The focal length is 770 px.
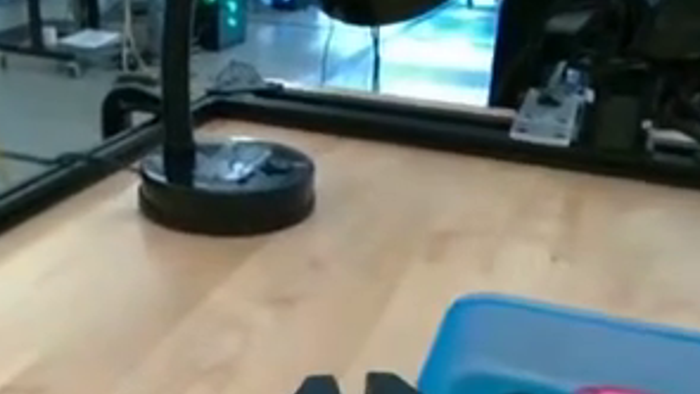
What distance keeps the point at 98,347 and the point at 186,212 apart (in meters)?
0.147

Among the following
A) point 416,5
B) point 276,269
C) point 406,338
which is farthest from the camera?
point 416,5

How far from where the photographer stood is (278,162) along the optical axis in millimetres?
554

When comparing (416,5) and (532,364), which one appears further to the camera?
(416,5)

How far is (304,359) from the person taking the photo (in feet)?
1.234

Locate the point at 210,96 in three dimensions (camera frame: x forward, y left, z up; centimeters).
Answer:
(76.9, 14.1, 9.9)

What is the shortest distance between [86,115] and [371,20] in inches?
136.01

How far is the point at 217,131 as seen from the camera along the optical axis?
2.346ft

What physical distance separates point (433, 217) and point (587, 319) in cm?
21.0

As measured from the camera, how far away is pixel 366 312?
425 millimetres

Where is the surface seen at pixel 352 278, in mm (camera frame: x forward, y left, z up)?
(461, 0, -50)

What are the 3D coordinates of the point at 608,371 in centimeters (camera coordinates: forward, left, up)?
(35.5, -11.6, -8.0)

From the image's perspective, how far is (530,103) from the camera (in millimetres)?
771

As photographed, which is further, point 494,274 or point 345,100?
point 345,100

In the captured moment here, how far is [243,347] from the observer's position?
0.381 m

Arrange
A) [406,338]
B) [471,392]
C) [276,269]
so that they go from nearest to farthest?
[471,392]
[406,338]
[276,269]

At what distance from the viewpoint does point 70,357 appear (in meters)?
0.359

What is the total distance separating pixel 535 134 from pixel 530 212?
135mm

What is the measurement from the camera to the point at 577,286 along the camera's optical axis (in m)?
0.471

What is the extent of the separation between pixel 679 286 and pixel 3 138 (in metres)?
3.387

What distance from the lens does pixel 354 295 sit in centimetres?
44.1

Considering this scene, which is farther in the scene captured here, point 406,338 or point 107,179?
point 107,179

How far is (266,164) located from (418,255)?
0.130m
